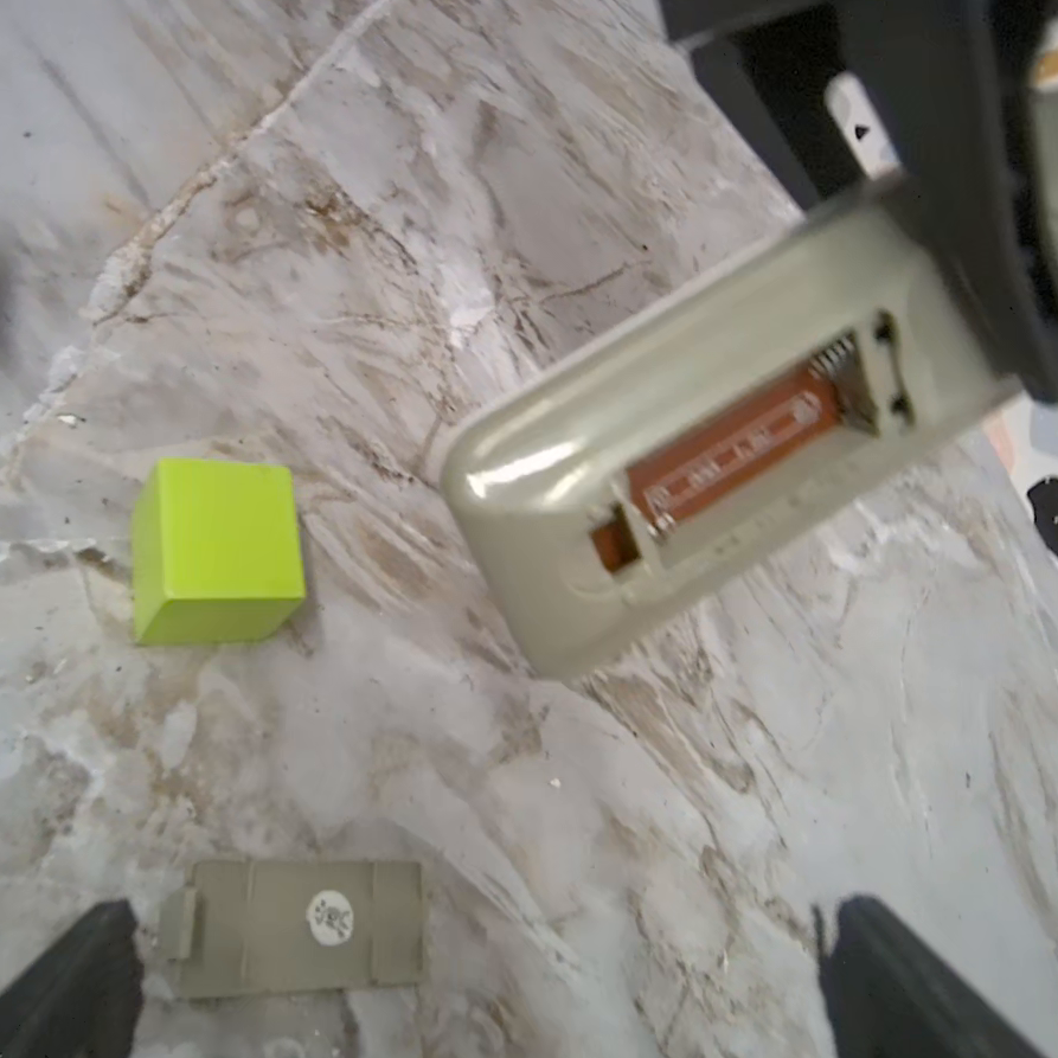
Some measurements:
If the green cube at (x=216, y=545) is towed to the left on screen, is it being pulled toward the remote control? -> No.
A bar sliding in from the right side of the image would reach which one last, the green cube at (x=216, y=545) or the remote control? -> The green cube.
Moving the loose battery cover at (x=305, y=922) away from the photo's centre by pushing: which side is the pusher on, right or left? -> Right.
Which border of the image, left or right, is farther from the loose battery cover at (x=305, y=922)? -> Right.
